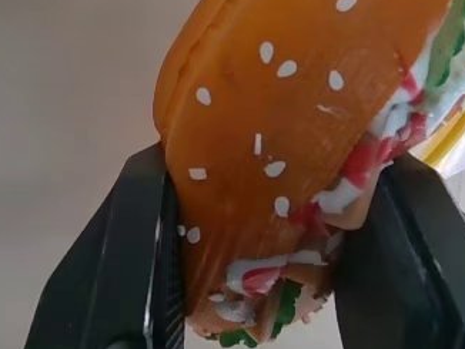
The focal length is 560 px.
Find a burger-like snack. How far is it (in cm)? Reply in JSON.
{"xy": [340, 37], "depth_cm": 6.2}
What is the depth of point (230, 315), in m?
0.073
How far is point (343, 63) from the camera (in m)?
0.062
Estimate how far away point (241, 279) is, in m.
0.070
